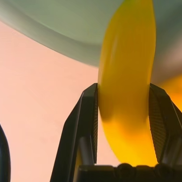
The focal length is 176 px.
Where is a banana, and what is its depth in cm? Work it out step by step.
Position in the image: (126, 73)
Opposite edges: (98, 79), (150, 78)
Size in the image = sqrt((150 - 98)**2 + (79 - 78)**2) = 52 px
Real size ~ 3.4 cm
Depth = focal length * real size / size in the image = 176 * 3.4 / 52 = 11.5 cm
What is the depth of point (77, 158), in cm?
7.2
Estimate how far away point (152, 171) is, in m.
0.061
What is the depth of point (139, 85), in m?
0.109
